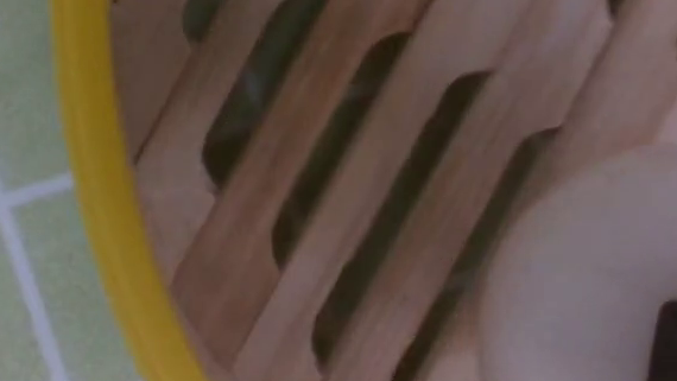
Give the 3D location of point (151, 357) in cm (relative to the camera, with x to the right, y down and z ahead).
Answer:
(-2.2, 2.0, 13.0)

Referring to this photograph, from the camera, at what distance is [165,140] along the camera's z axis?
0.567 ft

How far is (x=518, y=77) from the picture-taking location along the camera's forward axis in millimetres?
185

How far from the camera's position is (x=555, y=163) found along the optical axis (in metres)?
0.187

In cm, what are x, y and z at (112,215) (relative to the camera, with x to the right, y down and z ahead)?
(-2.7, 0.3, 12.8)

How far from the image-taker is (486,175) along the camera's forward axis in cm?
18.5

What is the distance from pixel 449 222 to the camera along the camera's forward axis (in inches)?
7.29

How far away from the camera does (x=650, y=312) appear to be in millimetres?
120

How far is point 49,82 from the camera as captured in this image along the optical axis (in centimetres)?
18.6

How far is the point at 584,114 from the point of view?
187 millimetres

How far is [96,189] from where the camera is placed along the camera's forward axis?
0.418ft

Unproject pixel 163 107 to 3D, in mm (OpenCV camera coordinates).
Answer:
(-28, -13, 172)
